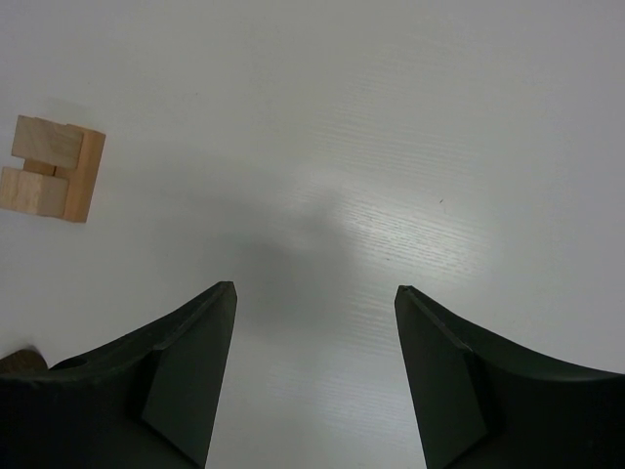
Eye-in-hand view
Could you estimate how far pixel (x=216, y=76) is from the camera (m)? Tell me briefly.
Depth: 0.308 metres.
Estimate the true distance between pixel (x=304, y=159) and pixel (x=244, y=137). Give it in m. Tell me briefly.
Roughly 0.051 metres.
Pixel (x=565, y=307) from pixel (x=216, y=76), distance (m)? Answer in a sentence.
It comes to 0.341 metres.
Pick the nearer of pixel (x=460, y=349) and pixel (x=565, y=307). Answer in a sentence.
The closer one is pixel (x=460, y=349).
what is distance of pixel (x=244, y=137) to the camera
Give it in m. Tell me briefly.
Approximately 0.309 metres.
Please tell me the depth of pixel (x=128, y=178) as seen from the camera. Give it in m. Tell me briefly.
0.311 metres.
